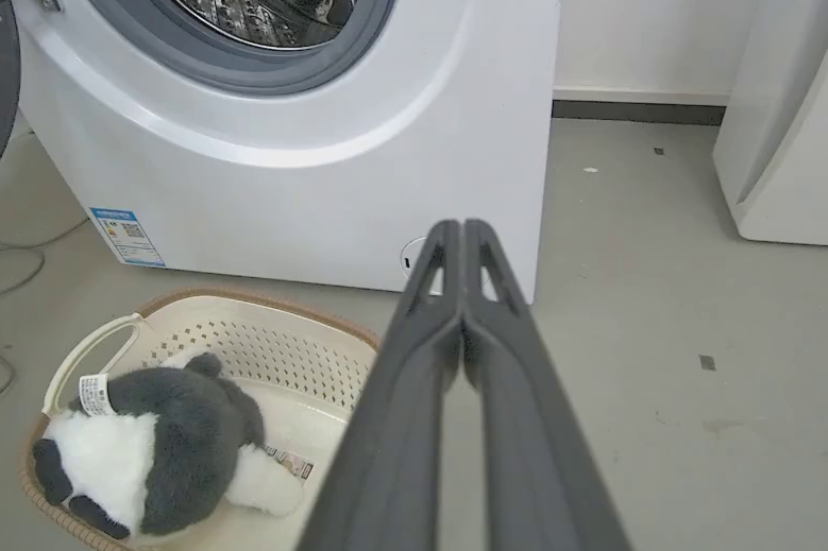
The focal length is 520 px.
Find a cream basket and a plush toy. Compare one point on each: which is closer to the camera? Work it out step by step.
Cream basket: at (296, 355), depth ≈ 58.0 cm
Plush toy: at (149, 452), depth ≈ 39.7 cm
Depths: 39.7 < 58.0
Closer: plush toy
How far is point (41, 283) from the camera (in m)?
0.792
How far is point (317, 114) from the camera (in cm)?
55.2
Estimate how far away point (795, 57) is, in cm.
61.7
